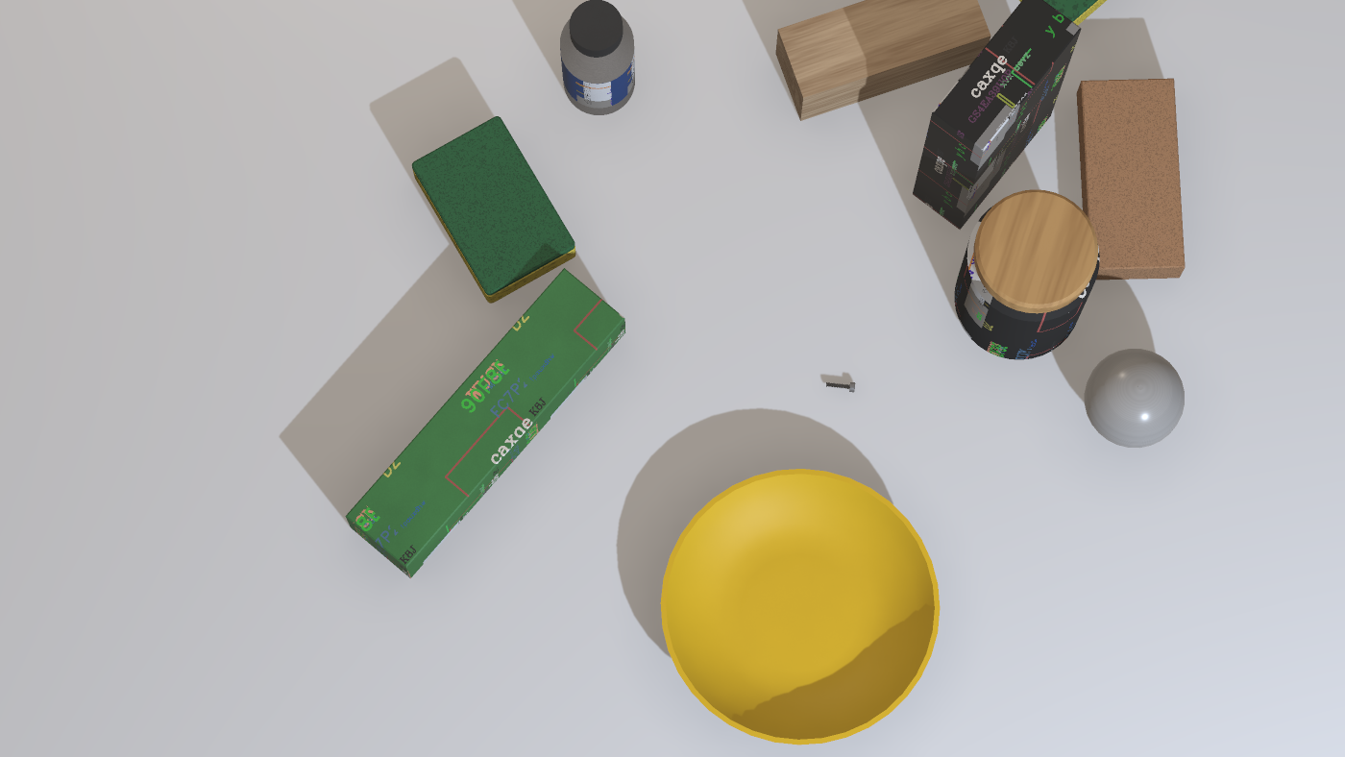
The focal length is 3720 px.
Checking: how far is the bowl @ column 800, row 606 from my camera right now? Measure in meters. 2.12
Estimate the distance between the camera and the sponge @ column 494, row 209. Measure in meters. 2.14
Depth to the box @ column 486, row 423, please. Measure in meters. 2.10
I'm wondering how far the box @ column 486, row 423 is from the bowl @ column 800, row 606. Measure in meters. 0.21
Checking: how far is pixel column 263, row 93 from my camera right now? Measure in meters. 2.19
